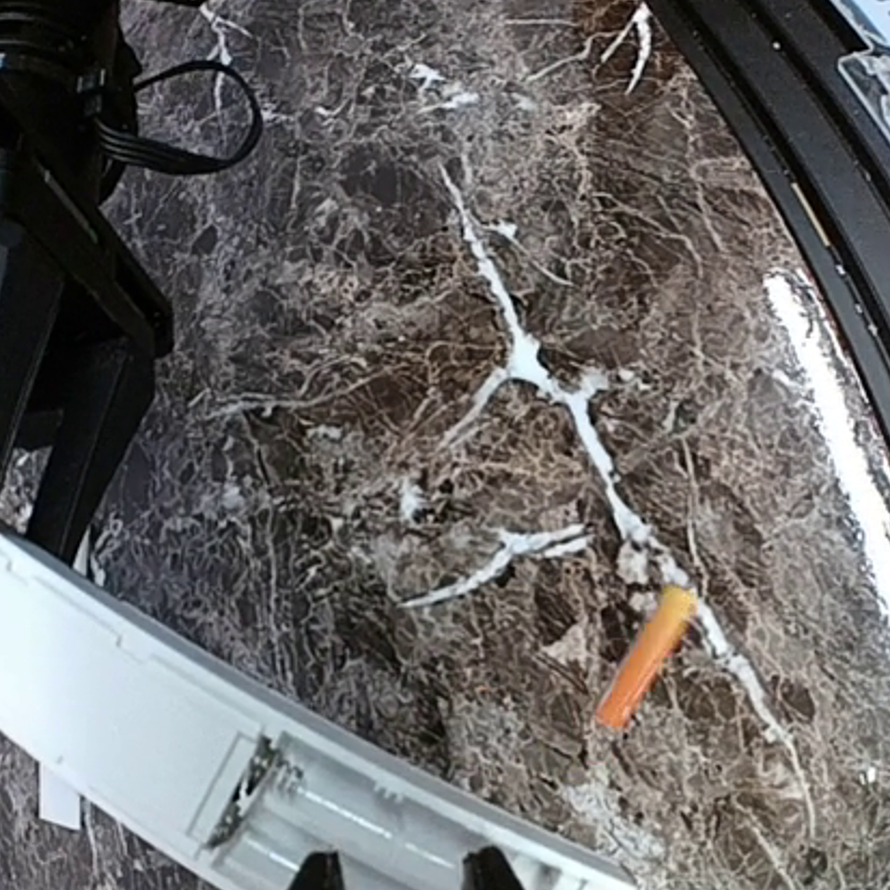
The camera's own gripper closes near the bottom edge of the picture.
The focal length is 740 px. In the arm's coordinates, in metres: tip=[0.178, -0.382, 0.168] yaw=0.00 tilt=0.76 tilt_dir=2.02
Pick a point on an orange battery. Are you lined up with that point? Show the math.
Orange battery: pixel (613, 712)
Spot straight below the gripper: (409, 876)
Error right in the picture ~ 0.012 m
Error up in the picture ~ 0.014 m
Picture right, in the arm's axes = (cos(yaw), sin(yaw)) = (cos(0.00), sin(0.00)) = (1.000, 0.000)
Picture up, in the arm's axes = (-sin(yaw), cos(yaw)) = (0.000, 1.000)
Move = error right * picture right + error up * picture up = 0.012 * (1.000, 0.000) + 0.014 * (0.000, 1.000) = (0.012, 0.014) m
Target = tip + move = (0.178, -0.382) + (0.012, 0.014) = (0.190, -0.368) m
Distance to move = sqrt(0.012**2 + 0.014**2) = 0.018 m
Lined up (within 0.02 m)? 0.018 < 0.02, so yes
